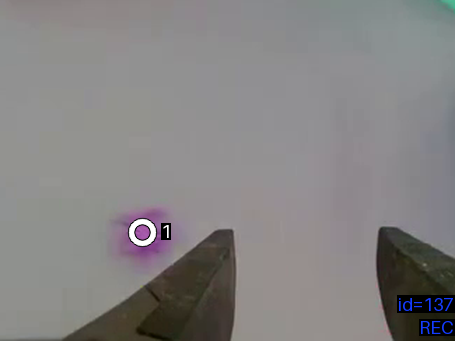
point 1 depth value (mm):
249
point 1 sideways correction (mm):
77 left
